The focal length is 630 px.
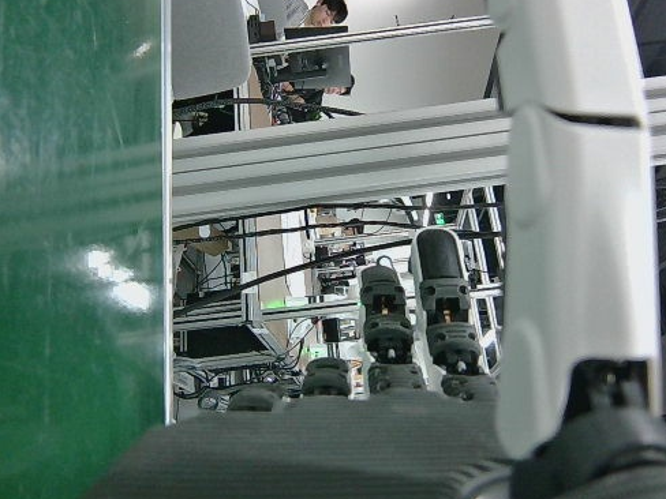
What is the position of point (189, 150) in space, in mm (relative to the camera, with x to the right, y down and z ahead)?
(-106, -73, 461)

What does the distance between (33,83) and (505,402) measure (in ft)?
0.579

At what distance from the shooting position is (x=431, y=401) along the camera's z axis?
0.100m

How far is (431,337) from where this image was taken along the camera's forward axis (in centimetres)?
23.2

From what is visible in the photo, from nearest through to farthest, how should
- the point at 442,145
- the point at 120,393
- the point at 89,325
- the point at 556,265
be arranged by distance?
the point at 556,265
the point at 89,325
the point at 120,393
the point at 442,145

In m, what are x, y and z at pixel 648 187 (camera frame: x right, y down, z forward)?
(0.037, -0.007, 0.074)

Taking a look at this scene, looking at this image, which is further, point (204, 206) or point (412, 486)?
point (204, 206)

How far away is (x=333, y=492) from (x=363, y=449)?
0.010 meters

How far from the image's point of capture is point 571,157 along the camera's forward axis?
0.075 meters

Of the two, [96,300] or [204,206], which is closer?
[96,300]

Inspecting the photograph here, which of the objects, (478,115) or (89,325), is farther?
(478,115)

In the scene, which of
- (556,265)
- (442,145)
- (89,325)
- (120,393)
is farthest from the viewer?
(442,145)

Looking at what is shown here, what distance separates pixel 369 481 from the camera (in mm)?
78

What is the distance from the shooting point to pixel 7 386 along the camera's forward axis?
0.161m

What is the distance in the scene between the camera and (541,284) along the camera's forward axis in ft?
0.245

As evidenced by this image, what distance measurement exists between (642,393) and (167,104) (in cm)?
31.7

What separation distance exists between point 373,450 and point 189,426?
1.11 inches

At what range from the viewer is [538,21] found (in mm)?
81

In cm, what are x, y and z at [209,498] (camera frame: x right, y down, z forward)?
(-1.5, 3.0, 7.7)

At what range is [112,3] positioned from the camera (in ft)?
0.901

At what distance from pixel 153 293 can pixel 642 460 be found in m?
0.248

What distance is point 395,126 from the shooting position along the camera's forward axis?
45.8cm

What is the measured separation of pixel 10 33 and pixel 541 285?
0.571 ft
